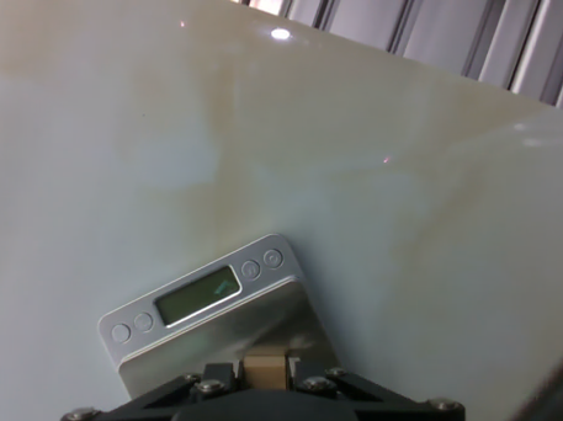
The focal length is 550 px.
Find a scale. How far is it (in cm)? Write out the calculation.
Position in the image: (233, 313)
Edge pixels: (119, 372), (307, 298)
Size in pixels = sqrt((307 - 119)^2 + (372 - 298)^2) = 202 px
Physical size ≈ 9.9 cm
Depth = focal length * physical size / size in pixels = 550 * 9.9 / 202 = 27.0 cm
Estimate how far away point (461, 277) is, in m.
0.28
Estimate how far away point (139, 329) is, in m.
0.27
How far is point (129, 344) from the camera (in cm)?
27.4
